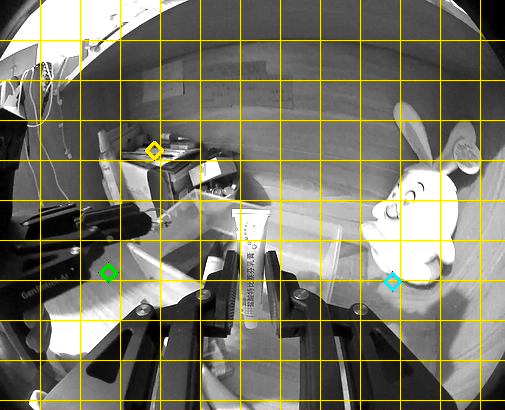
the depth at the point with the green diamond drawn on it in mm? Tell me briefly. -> Estimated at 276 millimetres.
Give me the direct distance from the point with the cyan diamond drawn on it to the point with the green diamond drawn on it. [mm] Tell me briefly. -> Straight line: 493 millimetres.
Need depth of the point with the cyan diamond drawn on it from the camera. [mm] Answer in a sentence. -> The depth is 241 millimetres.
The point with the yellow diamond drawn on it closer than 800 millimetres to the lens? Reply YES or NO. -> YES.
